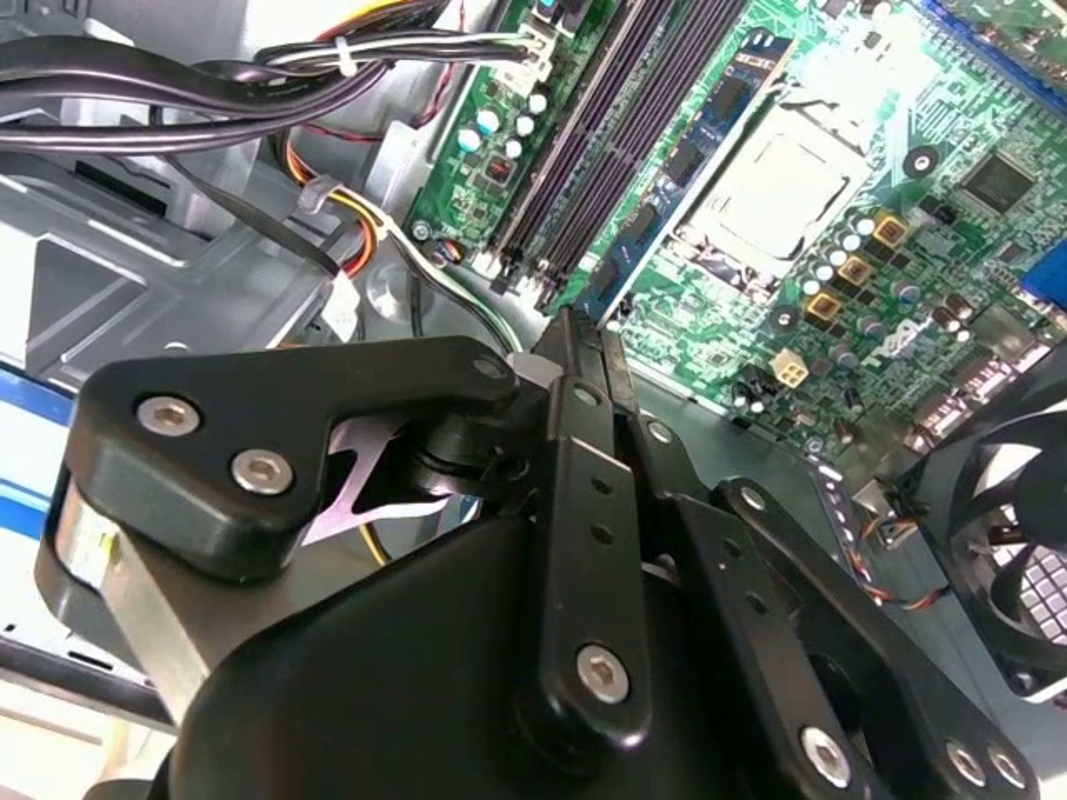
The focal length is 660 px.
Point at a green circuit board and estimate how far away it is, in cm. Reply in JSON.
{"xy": [912, 90], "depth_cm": 22.6}
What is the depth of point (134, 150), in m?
0.17
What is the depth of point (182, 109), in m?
0.17
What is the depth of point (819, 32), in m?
0.22
